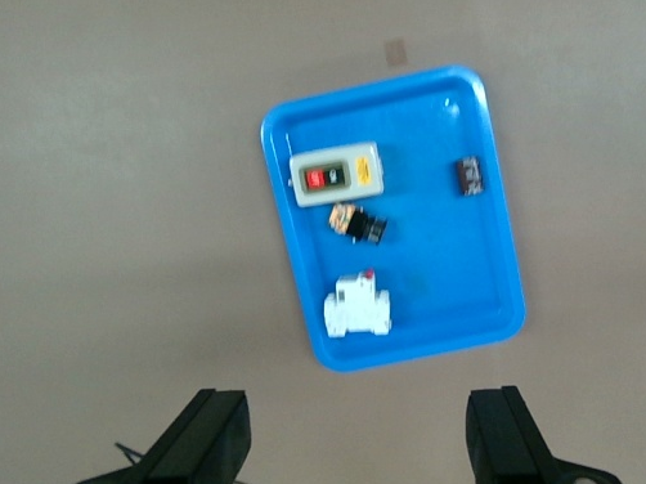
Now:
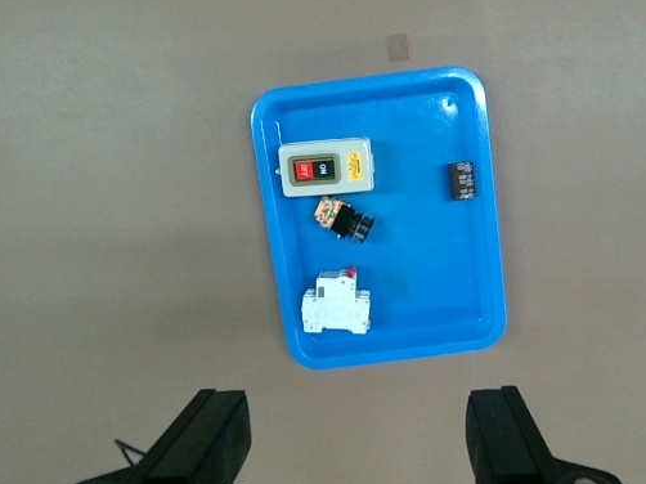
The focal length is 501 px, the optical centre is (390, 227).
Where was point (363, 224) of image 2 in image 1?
[377, 226]
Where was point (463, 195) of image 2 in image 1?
[472, 189]
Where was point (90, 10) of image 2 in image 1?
[104, 47]
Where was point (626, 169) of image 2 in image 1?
[632, 150]
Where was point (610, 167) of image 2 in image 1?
[616, 150]
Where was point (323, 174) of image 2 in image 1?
[334, 181]
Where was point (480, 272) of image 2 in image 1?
[495, 264]
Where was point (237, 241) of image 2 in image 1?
[257, 253]
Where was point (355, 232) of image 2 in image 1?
[370, 235]
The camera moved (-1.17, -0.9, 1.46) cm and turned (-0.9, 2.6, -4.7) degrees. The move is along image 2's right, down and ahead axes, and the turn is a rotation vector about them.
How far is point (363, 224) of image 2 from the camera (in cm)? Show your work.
Same point in image 1: (377, 226)
Lens distortion: small
Without the rotation = (377, 226) rotated by (0.9, -2.6, 4.7) degrees = (355, 216)
Disparity in x = 355 - 363 = -8 px, too small to triangulate
Depth by eye ≈ 57.8 cm
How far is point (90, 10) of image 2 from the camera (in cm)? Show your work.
Same point in image 1: (104, 47)
Lens distortion: small
Without the rotation = (104, 47) rotated by (0.9, -2.6, 4.7) degrees = (88, 8)
Disparity in x = 88 - 90 = -2 px, too small to triangulate
Depth by eye ≈ 55.9 cm
